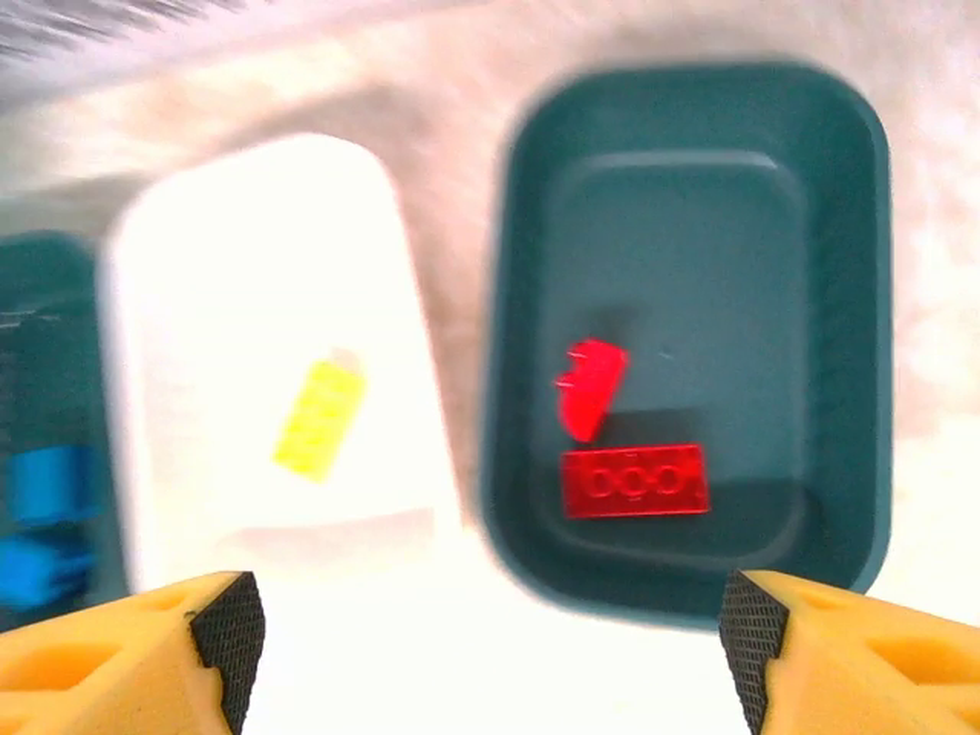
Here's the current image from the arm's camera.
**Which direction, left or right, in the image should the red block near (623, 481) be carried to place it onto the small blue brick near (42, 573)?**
Left.

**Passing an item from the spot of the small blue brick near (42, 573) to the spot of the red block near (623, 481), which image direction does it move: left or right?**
Right.

